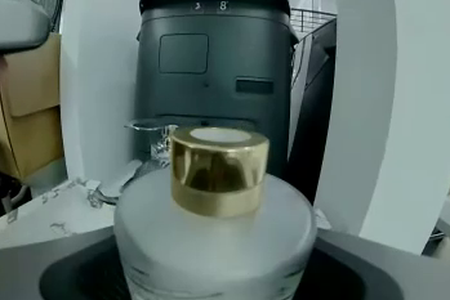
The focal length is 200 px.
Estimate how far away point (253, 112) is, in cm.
57.8
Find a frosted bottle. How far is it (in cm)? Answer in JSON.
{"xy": [213, 286], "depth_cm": 4.4}
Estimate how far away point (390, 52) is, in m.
0.237
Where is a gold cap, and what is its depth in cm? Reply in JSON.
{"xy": [219, 170], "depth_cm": 5.2}
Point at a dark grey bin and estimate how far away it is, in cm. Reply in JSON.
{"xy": [213, 66], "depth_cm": 55.5}
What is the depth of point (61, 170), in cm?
63.2
